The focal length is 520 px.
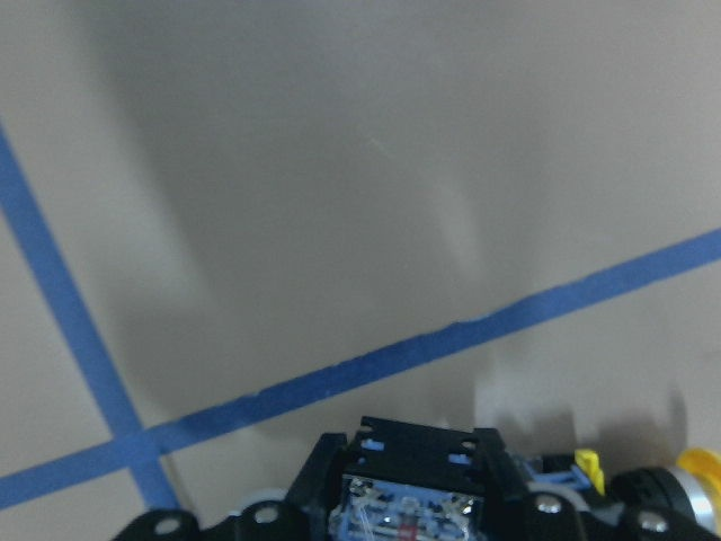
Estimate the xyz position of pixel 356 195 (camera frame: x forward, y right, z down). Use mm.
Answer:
(161, -2, -24)

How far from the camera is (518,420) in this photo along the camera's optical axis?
0.181m

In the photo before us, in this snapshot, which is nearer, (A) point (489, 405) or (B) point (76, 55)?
(B) point (76, 55)

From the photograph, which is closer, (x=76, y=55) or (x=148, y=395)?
(x=76, y=55)

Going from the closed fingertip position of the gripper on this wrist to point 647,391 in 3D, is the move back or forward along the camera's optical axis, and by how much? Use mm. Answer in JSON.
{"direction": "forward", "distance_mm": 23}

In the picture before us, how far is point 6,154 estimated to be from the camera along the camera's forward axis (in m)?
0.149

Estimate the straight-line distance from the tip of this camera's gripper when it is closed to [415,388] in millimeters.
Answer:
24

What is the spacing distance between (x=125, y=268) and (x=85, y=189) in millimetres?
26

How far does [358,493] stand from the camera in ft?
0.417

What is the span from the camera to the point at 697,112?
16.5cm

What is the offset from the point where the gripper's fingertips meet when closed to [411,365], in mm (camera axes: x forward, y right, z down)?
(13, 4, -27)

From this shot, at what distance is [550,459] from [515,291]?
5.9 centimetres

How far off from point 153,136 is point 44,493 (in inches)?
4.73

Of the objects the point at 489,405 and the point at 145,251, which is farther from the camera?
the point at 489,405

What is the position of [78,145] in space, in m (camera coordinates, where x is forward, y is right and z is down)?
(0.151, -0.082, -0.037)

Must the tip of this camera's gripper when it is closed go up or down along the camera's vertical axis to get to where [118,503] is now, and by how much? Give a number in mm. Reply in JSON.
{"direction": "down", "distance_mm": 19}

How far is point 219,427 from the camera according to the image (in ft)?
0.560

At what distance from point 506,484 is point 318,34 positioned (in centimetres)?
12.9

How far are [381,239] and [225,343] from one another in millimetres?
59

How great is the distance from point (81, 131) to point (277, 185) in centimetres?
5.8

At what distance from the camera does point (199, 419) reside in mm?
170

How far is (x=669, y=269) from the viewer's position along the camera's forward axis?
0.175m

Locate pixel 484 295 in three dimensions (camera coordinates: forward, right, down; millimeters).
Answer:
(171, 40, 8)

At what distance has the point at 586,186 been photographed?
16.7 centimetres

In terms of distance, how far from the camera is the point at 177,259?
15.9 centimetres
